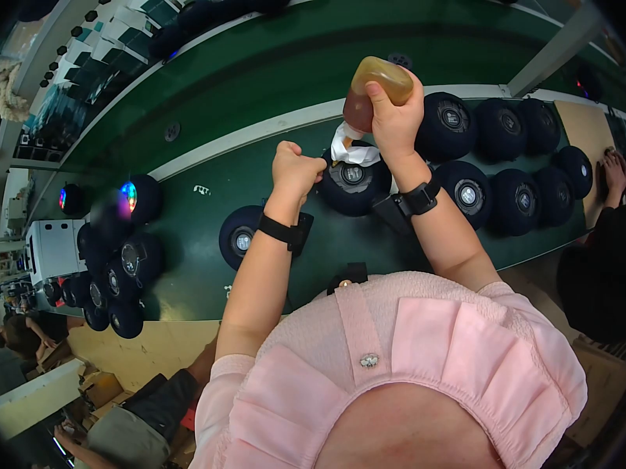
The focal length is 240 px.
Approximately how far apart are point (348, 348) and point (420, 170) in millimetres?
232

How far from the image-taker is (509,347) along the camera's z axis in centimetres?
12.8

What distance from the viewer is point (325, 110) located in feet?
1.512

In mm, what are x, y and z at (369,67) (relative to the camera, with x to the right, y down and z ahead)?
(64, -189, 219)

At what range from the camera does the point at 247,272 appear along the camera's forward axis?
0.305 m

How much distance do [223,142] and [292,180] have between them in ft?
0.990

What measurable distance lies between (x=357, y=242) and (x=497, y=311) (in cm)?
33.4

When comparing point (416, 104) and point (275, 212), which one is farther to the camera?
point (275, 212)

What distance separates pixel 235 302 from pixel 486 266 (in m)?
0.340

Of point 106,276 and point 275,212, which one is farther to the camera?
point 106,276

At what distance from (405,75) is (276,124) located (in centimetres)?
32.9

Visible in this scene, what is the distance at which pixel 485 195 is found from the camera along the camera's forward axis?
34.9 centimetres

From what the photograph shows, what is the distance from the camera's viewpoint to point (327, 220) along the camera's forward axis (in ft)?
1.649

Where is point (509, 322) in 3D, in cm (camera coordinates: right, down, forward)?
(17.2, 7.6, 14.8)

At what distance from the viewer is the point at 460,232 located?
0.949ft

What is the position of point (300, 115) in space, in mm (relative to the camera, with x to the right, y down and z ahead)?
(-27, -256, 473)

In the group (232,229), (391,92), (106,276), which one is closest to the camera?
(391,92)

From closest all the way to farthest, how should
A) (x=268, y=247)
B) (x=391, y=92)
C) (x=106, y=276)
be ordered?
(x=391, y=92) → (x=268, y=247) → (x=106, y=276)

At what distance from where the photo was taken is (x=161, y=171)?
550 mm

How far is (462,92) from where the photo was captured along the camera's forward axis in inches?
15.17

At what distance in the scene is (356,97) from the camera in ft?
0.827

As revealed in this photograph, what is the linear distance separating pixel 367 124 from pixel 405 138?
5.1cm

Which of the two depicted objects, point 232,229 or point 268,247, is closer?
point 268,247
